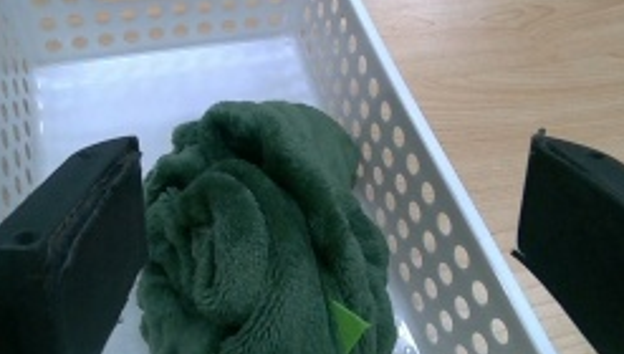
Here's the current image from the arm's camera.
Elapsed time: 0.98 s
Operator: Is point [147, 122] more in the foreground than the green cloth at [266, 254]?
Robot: no
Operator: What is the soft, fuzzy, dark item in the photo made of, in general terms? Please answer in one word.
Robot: Fabric
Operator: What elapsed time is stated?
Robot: The stated elapsed time is 0.98 s.
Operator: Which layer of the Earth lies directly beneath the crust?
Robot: The mantle.
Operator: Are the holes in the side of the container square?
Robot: No, they are rounded.
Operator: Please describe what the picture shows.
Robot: A bundled green plush cloth lies in a white perforated plastic basket on a wood-grain surface, with two black gripper fingers at the sides of the view.
